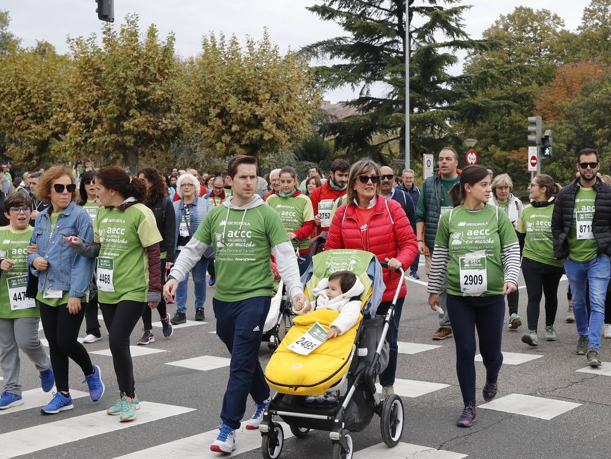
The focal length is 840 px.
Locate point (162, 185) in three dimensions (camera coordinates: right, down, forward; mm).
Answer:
(-1619, -500, 9631)

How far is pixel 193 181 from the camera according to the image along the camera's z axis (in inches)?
478

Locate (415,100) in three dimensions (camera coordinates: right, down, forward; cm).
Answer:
(577, -678, 4410)

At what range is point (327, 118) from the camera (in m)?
50.1

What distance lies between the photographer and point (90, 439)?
19.9ft

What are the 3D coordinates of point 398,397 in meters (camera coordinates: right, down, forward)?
(0.63, 1.14, 5.68)

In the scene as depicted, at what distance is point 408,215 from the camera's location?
10.6 metres

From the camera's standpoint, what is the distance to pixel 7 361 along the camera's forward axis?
23.2ft

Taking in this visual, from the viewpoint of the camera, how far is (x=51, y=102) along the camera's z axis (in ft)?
142

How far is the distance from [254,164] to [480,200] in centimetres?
172

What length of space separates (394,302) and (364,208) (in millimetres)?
763

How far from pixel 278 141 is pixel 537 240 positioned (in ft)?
81.6

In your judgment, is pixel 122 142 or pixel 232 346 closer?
pixel 232 346

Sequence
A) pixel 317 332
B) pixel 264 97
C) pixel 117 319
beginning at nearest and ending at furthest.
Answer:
pixel 317 332 → pixel 117 319 → pixel 264 97

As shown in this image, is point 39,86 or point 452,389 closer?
point 452,389

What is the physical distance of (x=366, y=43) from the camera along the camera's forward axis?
4475 centimetres

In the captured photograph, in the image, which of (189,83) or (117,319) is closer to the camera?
(117,319)

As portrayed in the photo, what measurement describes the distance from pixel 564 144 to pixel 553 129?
6.91 ft

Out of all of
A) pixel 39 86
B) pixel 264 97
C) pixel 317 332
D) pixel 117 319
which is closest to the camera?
pixel 317 332

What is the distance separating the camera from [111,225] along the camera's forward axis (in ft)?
21.4

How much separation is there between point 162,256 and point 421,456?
5.82 metres

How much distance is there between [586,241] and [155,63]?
2844cm

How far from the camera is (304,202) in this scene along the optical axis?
10.1 meters
